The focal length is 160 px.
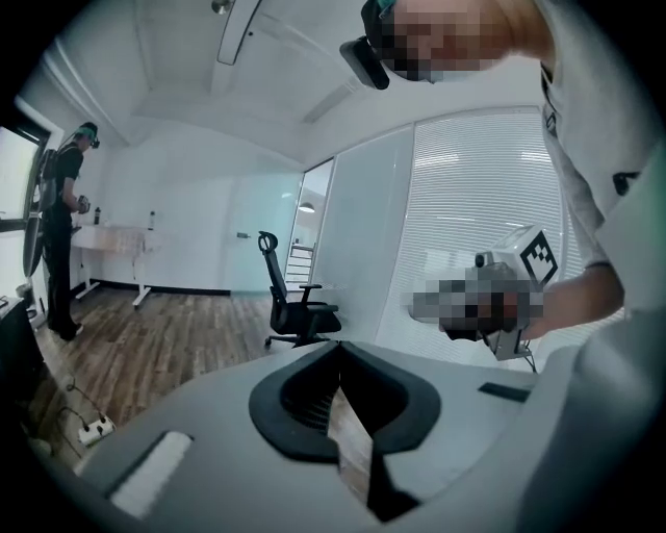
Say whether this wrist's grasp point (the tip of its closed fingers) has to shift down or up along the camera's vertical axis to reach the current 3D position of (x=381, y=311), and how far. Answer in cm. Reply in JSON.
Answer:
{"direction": "down", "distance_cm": 35.2}

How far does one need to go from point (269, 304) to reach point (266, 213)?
5.007ft

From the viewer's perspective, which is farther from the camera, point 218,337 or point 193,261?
point 193,261

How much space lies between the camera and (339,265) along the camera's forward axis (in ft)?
5.737

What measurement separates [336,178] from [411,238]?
4.478ft

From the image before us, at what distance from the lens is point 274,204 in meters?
2.531

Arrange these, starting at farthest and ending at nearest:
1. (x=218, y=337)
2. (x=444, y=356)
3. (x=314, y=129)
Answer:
(x=314, y=129) → (x=218, y=337) → (x=444, y=356)

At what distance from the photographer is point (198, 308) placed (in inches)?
67.21

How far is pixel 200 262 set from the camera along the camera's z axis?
6.598 feet

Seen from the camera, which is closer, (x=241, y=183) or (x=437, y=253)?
(x=437, y=253)

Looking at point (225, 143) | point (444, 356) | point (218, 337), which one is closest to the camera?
point (444, 356)

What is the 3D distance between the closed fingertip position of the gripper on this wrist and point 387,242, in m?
1.313

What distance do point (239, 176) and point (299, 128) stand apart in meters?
1.544

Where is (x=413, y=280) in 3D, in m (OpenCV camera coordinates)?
(0.598, 0.120, 1.113)

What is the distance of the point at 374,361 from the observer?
7.7 cm

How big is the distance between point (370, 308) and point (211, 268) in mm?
2424

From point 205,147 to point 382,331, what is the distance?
3364 millimetres

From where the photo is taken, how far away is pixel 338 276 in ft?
5.708

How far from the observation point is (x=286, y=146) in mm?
2420

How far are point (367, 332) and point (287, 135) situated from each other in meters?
3.402

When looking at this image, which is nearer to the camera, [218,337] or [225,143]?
[218,337]

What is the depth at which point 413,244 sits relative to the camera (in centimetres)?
113.9

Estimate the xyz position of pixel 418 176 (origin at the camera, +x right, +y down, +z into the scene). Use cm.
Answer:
(70.2, -73.6, 111.9)

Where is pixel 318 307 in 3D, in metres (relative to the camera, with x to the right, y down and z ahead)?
(-0.117, 0.325, 1.164)

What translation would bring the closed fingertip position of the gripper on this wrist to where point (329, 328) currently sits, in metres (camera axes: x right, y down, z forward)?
(-0.052, 0.495, 1.185)

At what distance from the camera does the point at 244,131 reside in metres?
1.925

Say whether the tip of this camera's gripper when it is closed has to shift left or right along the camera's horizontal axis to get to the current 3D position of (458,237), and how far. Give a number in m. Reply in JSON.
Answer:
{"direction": "right", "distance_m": 0.824}
